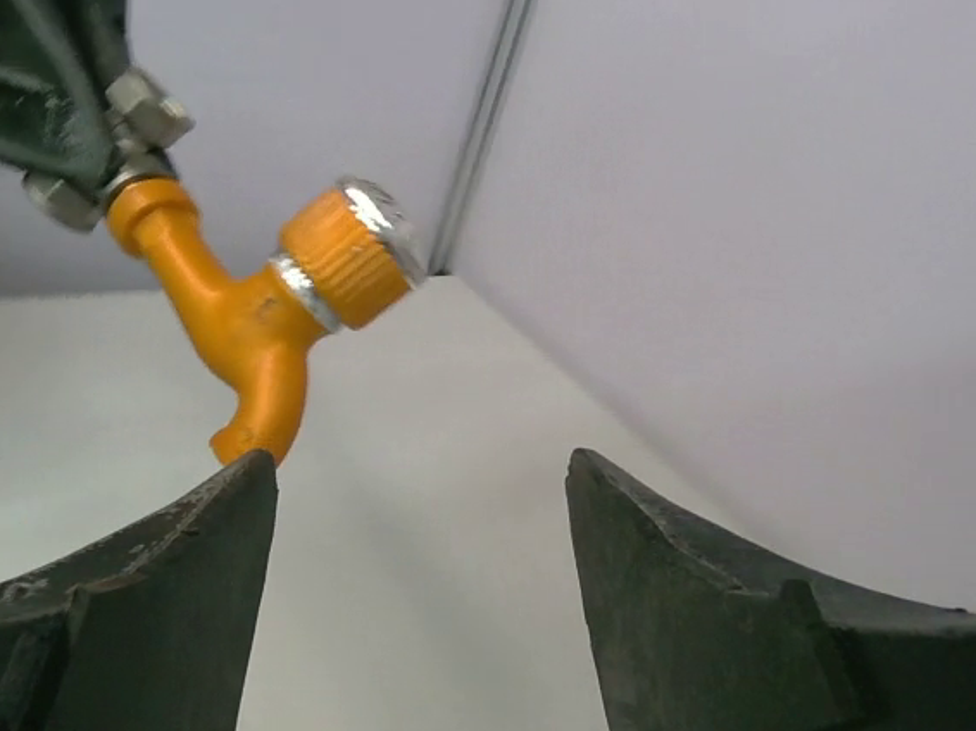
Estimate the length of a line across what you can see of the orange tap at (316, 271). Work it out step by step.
Actual span ≈ 7.0 cm
Endpoints: (187, 332), (405, 230)
Span in the image = √((405 − 187)² + (332 − 230)²) = 241 px
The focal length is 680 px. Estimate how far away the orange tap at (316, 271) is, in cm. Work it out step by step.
Distance = focal length × actual span ÷ span in the image = 680 × 7.0 ÷ 241 = 19.8 cm
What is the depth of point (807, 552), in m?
0.673
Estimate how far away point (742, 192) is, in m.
0.679
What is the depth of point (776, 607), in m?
0.067
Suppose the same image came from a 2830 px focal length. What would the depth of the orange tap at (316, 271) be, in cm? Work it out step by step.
Distance = focal length × actual span ÷ span in the image = 2830 × 7.0 ÷ 241 = 82.2 cm
